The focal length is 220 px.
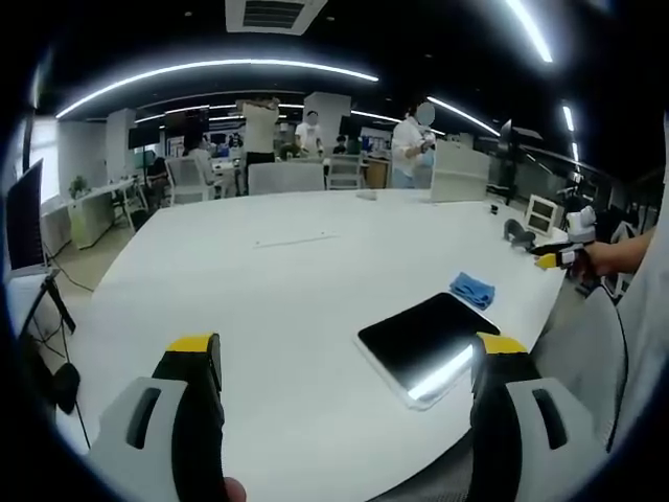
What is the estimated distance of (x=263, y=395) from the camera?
23.2cm

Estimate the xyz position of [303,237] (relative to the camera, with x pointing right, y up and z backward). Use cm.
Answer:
(-12.2, 3.6, -69.6)

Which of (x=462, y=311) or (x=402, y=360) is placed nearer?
(x=402, y=360)

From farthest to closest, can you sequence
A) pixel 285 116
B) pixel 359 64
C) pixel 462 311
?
1. pixel 285 116
2. pixel 359 64
3. pixel 462 311

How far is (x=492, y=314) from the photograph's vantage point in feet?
1.21

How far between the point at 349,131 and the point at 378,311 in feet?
13.85

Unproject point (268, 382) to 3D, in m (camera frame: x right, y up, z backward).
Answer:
(-0.102, -0.183, -0.253)

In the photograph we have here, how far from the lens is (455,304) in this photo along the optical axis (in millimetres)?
401

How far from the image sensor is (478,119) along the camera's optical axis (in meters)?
3.98

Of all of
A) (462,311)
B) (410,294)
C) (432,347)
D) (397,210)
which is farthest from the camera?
(397,210)

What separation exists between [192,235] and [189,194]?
132.2 centimetres

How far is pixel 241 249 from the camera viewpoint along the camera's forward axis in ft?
2.02

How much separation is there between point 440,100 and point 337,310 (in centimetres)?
513.4

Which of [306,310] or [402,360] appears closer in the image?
[402,360]

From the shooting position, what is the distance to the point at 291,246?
64.5cm

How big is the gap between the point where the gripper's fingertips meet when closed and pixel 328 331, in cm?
24.4

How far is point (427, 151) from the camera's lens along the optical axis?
1.54 m

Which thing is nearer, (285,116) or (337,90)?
(337,90)

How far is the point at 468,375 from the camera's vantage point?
251 mm

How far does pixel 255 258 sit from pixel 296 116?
19.311 ft

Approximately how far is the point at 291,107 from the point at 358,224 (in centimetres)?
560.2

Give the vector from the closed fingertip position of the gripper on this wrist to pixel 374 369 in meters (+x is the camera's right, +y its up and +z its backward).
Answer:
(0.049, -0.122, -0.158)

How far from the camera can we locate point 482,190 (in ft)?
4.83

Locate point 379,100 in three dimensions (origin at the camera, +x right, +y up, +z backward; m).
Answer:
(0.982, 3.861, -4.797)

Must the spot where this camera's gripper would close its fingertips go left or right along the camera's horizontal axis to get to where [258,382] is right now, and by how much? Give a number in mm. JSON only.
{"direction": "left", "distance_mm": 113}

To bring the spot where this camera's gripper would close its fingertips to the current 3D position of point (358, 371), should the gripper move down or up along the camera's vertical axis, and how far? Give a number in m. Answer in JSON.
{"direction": "down", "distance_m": 0.123}

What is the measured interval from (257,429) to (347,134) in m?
4.44
